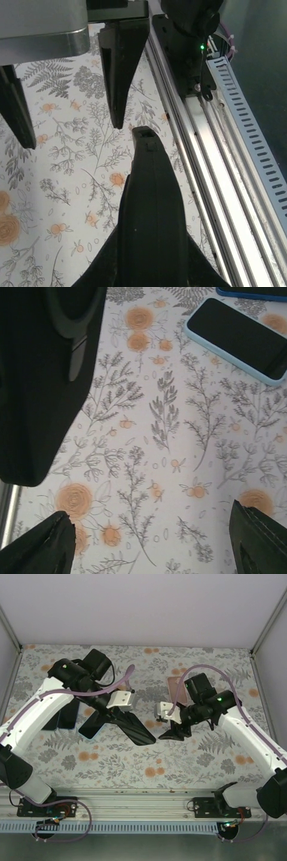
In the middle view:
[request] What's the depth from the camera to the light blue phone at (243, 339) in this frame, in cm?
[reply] Looks like 34.0 cm.
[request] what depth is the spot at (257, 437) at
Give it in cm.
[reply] I'd estimate 30.9 cm.
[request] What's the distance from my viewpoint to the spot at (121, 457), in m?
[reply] About 0.301 m.
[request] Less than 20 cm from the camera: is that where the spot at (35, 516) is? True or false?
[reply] False
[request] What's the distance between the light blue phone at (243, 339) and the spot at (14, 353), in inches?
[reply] They're about 13.5 in apart.
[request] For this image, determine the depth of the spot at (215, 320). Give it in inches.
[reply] Maybe 13.8 in.
